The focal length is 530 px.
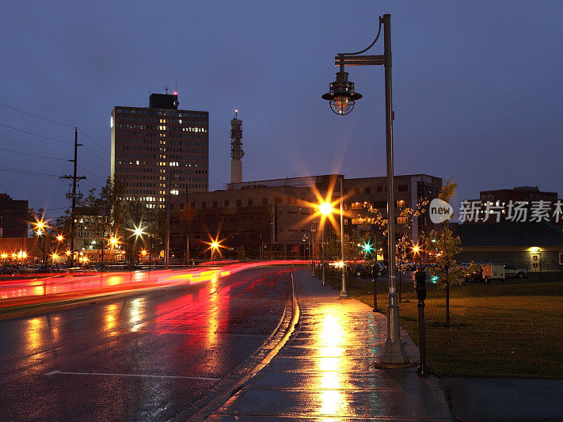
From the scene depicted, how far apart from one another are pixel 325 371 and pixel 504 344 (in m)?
4.93

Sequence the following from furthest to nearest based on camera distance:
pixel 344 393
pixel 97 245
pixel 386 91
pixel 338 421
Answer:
pixel 97 245, pixel 386 91, pixel 344 393, pixel 338 421

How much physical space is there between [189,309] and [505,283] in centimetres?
2656

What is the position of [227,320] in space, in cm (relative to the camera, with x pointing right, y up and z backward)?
(-189, -384, -1868)

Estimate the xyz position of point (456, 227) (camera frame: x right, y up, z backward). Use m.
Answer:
(22.13, -2.11, -66.91)

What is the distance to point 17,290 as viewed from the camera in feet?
105

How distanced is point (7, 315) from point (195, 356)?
11.4m

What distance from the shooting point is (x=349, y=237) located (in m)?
40.3

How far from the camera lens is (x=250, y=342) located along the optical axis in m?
13.7

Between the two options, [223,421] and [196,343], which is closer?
[223,421]

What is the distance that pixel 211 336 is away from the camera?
1478 centimetres

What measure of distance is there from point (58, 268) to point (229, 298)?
48.1 m

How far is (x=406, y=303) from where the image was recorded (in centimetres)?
2329

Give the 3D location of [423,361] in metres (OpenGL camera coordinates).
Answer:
(2.45, -2.60, -9.14)

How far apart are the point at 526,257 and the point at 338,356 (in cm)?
5556

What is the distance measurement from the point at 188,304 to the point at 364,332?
493 inches

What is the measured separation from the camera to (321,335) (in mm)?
14089

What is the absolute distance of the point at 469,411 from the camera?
688 centimetres

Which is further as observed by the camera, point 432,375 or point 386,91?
point 386,91

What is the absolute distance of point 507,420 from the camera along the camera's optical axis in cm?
640

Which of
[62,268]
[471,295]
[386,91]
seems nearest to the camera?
[386,91]

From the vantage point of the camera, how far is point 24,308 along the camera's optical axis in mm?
21979

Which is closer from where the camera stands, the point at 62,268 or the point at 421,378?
the point at 421,378
